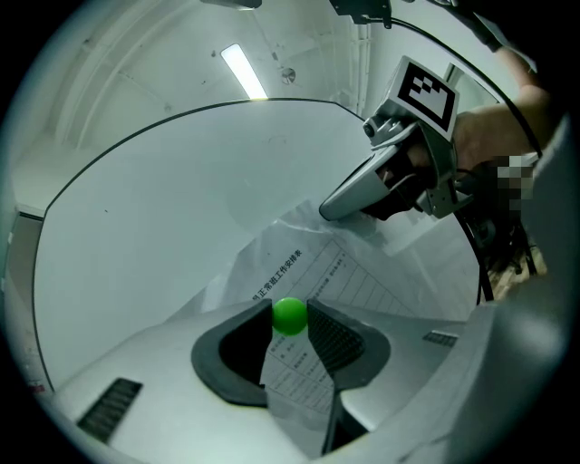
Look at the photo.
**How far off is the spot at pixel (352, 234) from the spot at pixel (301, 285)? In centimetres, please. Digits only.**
9.1

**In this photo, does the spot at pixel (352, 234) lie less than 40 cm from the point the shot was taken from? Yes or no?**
yes

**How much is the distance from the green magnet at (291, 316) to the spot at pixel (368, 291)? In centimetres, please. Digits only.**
9.3

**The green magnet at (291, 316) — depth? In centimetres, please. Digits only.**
9.9

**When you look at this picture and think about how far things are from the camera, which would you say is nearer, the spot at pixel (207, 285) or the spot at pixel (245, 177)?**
spot at pixel (207, 285)

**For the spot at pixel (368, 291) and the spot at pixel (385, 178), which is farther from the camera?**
spot at pixel (368, 291)

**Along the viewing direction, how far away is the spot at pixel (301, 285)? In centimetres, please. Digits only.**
12.5

